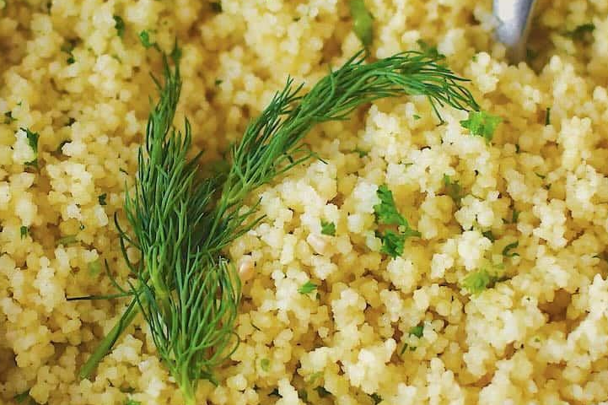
Q: The fresh dill sprig — depth in cm? Just the number.
A: 46.3
Q: What is the depth value of point (176, 366) in cm? Just the number.
A: 44.6
Q: Let me know the depth of point (311, 181). Give it in cm. Just the number.
A: 45.8
